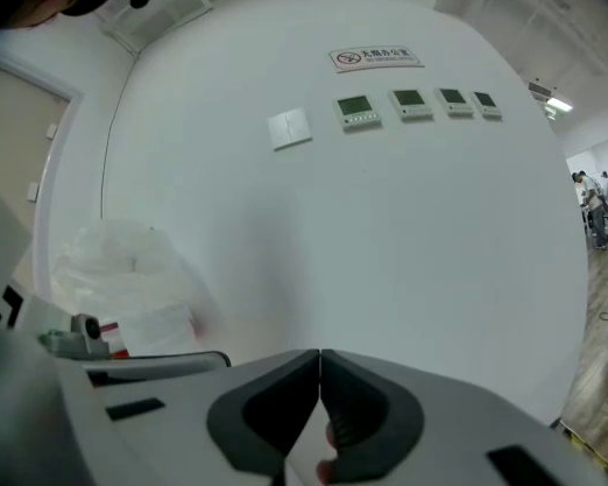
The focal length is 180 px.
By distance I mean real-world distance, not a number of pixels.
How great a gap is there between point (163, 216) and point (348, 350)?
56.9 cm

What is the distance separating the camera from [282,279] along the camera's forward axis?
0.339 metres

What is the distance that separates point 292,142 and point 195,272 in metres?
0.369

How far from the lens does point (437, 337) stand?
0.267 meters

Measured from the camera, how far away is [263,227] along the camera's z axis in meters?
0.356

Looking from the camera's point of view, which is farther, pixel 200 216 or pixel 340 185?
pixel 200 216

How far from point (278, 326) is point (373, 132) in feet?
1.501

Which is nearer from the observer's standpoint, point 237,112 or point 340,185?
point 340,185

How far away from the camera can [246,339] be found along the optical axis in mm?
342

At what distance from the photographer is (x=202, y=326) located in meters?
0.367

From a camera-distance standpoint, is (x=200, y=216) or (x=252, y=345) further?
(x=200, y=216)

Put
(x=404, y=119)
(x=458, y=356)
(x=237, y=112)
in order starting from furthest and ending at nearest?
1. (x=237, y=112)
2. (x=404, y=119)
3. (x=458, y=356)

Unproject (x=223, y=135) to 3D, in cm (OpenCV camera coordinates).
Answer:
(-20.8, -27.6, 40.1)

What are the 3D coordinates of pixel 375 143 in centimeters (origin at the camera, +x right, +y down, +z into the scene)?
(14.5, -21.1, 32.8)

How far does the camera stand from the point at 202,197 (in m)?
0.394

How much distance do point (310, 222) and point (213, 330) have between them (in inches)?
13.17

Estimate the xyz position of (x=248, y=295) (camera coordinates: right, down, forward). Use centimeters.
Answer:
(-11.8, 10.8, 35.0)

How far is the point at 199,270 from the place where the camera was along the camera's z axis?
1.242 ft

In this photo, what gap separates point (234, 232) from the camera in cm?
36.8

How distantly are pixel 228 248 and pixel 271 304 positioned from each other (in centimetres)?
15.3

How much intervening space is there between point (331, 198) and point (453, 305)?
13.17 inches

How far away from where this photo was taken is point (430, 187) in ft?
0.984

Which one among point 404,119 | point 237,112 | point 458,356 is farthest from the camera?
point 237,112
